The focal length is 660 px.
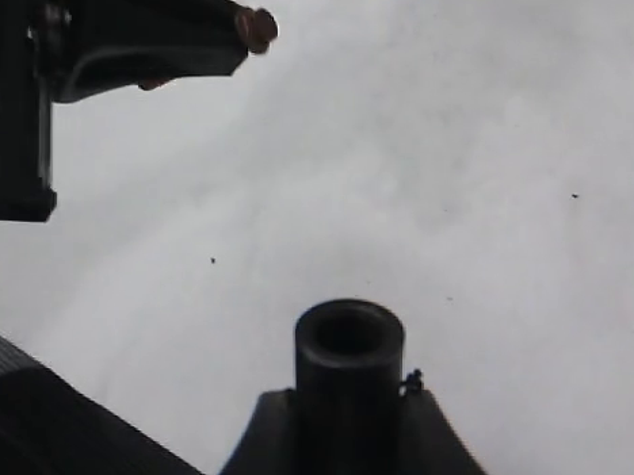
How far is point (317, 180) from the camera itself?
45.7 centimetres

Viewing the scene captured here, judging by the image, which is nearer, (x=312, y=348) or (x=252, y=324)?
(x=312, y=348)

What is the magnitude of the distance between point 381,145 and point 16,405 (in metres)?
0.317

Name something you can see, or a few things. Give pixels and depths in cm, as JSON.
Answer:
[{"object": "black sleeve", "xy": [347, 399], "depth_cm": 10.0}]

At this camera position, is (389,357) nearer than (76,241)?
Yes

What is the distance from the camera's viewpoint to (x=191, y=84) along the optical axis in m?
0.523

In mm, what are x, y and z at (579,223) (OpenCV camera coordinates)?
(153, -8, 385)

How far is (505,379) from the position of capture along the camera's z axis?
37.4 cm

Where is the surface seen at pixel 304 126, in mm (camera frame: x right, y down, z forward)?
(-9, -79, 474)

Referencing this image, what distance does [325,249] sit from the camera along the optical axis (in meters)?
0.439

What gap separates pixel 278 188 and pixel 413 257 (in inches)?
4.41

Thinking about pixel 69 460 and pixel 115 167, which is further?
pixel 115 167

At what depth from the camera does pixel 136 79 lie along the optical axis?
0.253m

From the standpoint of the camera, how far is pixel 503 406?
0.370 meters

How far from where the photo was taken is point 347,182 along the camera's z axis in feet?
1.470

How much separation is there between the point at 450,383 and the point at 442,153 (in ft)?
0.480

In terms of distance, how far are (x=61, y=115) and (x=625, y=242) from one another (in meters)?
0.442

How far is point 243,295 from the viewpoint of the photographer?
1.483ft
